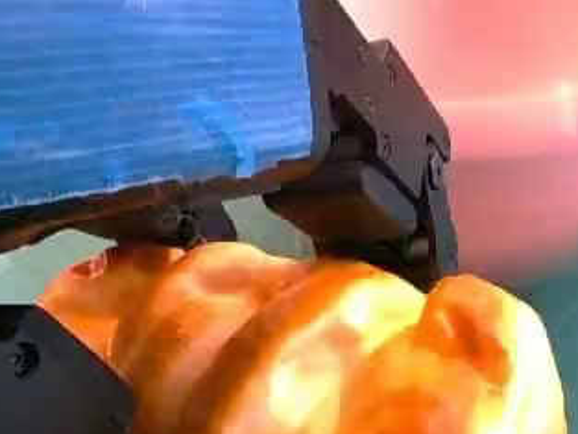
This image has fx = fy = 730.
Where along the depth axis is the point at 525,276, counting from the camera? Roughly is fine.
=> 26 cm
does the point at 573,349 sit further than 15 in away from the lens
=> no
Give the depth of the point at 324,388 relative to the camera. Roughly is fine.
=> 10 cm
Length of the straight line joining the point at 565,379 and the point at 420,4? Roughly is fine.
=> 20 cm
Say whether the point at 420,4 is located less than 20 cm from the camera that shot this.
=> no
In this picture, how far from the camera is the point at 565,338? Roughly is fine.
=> 25 cm
